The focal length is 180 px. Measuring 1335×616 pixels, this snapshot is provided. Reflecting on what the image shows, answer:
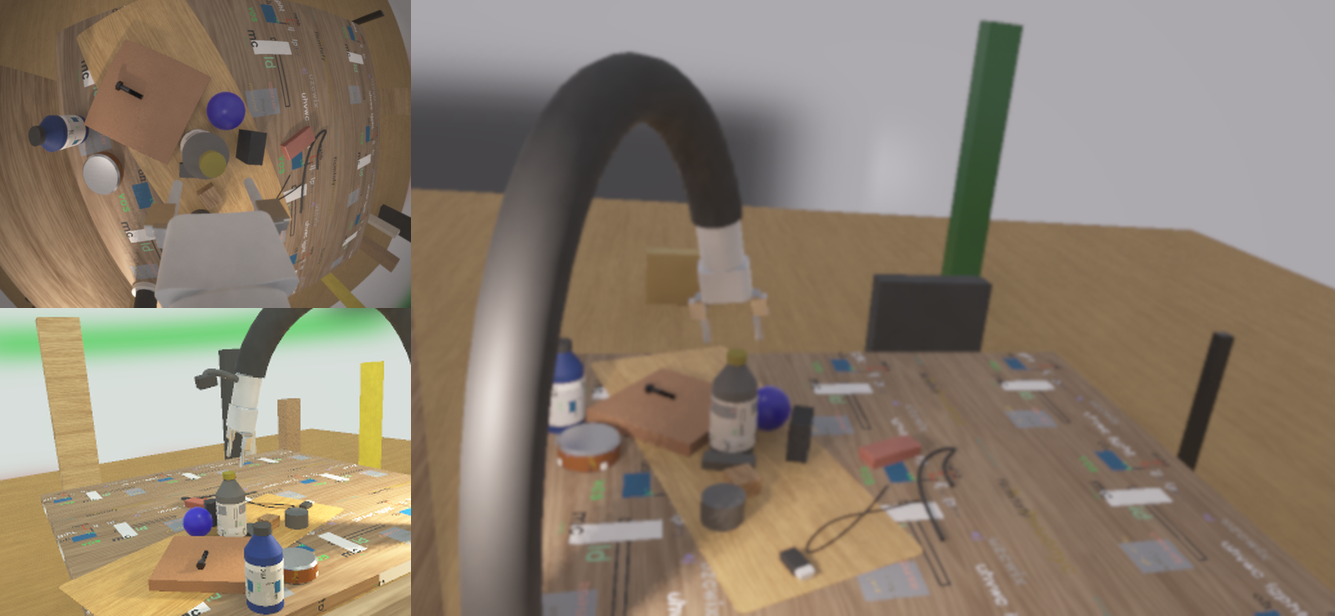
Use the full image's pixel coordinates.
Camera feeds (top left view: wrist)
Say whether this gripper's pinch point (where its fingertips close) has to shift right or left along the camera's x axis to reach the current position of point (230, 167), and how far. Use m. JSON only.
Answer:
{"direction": "right", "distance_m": 0.046}

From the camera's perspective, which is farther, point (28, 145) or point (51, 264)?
point (28, 145)

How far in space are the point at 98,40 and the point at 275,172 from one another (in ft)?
1.65

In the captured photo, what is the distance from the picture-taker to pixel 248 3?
0.31 m

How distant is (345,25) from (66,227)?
3.999 feet

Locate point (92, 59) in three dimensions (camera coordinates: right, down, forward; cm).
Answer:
(-23.8, -19.7, 28.0)

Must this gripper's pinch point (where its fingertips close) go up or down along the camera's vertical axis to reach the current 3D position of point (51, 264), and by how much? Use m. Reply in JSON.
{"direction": "down", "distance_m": 0.301}

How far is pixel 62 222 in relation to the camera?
1.443 feet

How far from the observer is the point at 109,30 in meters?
0.27

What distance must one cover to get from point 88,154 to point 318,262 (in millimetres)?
858

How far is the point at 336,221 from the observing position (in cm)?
48.7

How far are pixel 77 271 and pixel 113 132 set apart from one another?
54.7cm

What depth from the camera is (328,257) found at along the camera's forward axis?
1.752ft

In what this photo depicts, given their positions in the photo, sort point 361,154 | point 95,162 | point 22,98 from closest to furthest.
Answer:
point 95,162, point 22,98, point 361,154

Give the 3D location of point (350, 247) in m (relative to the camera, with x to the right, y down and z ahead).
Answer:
(0.711, 0.456, 0.567)

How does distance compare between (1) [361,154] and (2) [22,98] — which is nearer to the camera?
(2) [22,98]

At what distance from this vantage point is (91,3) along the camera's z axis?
73.0 centimetres

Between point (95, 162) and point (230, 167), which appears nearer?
point (95, 162)

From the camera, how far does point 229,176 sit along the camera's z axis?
0.38m

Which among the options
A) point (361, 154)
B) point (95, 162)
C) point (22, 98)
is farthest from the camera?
point (361, 154)

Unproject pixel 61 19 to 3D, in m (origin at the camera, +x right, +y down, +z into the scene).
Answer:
(-1.048, -0.978, 0.707)

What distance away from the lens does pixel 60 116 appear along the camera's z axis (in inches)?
8.66

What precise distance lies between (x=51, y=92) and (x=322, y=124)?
3.099 ft

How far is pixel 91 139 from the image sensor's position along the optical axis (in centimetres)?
31.2

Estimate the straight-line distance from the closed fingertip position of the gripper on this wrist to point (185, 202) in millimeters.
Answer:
215

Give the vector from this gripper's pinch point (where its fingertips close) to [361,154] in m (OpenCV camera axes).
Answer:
(0.543, -0.028, 0.277)

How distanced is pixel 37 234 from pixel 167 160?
46.6cm
